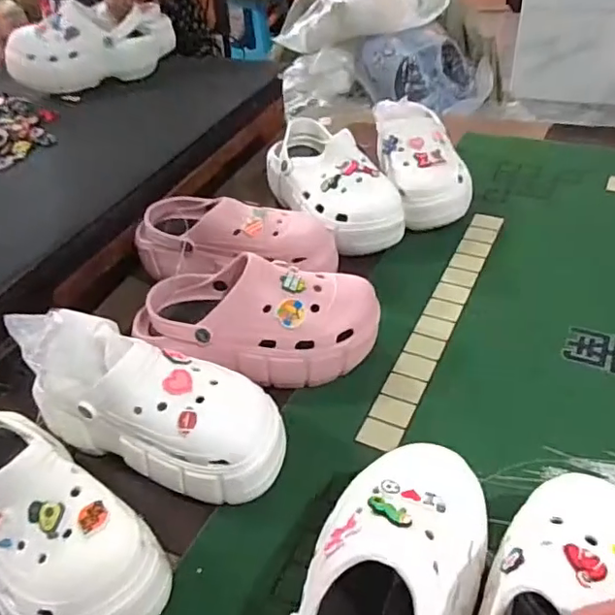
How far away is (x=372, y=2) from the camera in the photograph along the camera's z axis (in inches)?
45.04

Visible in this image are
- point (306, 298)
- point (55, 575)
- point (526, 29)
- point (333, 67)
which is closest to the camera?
point (55, 575)

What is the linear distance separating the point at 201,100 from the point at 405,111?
51.6 centimetres

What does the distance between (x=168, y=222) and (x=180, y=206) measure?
0.034m

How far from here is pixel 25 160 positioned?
0.820m

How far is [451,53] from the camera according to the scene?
126.6 centimetres

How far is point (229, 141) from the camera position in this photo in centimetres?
90.3

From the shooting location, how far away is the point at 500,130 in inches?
44.74

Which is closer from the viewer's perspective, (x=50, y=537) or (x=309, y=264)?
(x=50, y=537)

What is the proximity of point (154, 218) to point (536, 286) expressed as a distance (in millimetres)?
471

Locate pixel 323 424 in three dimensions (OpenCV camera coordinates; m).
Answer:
(0.015, 0.112, 0.534)

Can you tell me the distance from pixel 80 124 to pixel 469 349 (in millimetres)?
704

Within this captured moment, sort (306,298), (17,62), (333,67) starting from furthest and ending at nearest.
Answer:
(333,67) → (17,62) → (306,298)

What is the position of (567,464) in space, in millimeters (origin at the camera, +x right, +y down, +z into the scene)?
(224, 135, 481)

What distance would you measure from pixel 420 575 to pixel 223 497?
7.72 inches

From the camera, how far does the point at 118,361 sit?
1.572 feet

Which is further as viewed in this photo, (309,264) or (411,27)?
(411,27)

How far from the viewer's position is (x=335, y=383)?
57.6 cm

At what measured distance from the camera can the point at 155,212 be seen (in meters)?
0.698

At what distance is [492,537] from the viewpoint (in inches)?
16.41

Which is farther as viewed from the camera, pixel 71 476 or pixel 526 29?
pixel 526 29

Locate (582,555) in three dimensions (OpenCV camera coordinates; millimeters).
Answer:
(162, 146, 330)

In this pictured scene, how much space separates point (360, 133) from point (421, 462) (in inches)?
32.47
